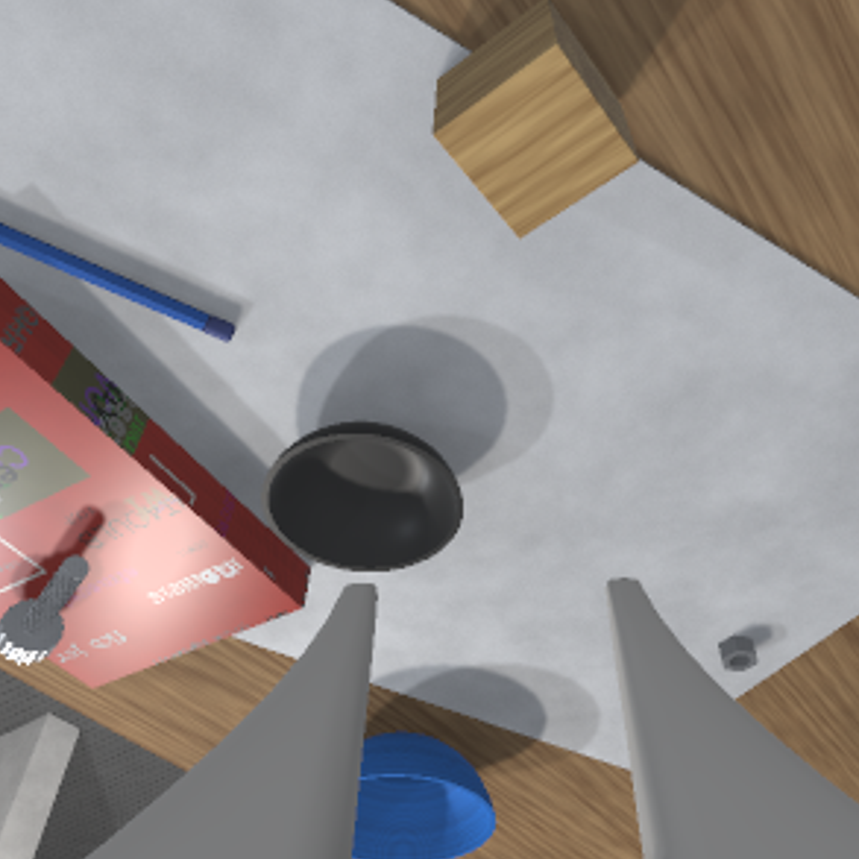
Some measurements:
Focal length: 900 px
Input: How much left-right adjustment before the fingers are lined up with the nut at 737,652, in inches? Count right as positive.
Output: +5.6
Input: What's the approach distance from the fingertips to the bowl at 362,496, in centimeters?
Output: 23.0
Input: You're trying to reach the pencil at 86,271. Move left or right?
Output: left
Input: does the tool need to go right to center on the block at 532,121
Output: yep
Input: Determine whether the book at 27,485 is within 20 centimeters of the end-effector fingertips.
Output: nope
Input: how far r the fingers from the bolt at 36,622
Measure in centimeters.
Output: 37.3
